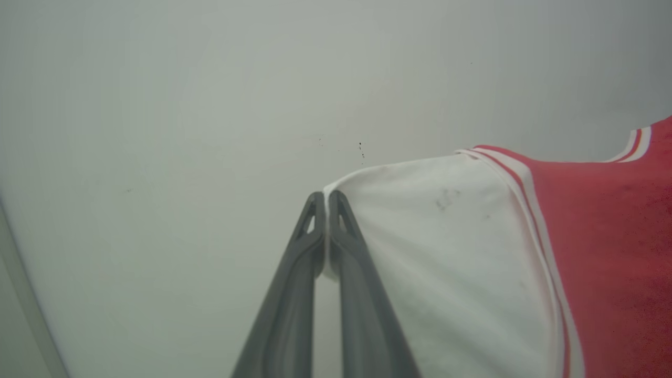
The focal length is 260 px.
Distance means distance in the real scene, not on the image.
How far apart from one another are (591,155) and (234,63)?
87.3 cm

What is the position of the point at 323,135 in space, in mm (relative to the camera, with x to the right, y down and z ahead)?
(-25, -99, 559)

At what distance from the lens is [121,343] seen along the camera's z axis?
52.0 cm

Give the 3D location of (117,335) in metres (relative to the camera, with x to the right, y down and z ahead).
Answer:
(-0.464, 0.332, 0.520)

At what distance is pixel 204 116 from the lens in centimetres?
53.9

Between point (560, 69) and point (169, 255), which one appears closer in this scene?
point (169, 255)

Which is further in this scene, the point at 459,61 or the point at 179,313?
the point at 459,61

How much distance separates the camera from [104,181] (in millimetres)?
521

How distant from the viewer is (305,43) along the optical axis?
0.559 metres

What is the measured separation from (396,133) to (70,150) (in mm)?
700

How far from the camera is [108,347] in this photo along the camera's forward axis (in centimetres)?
51.8

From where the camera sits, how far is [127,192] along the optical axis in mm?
525

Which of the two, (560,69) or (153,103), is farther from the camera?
(560,69)

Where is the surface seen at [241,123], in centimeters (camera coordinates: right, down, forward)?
(-19.9, -12.3, 54.5)

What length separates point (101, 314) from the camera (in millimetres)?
518

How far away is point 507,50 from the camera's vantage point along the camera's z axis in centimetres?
59.6

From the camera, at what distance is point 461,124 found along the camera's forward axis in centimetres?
58.3

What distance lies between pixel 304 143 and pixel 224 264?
0.308 m

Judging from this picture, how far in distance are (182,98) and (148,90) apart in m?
0.074

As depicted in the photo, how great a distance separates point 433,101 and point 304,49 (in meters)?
0.310

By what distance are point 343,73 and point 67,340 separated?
0.838 meters
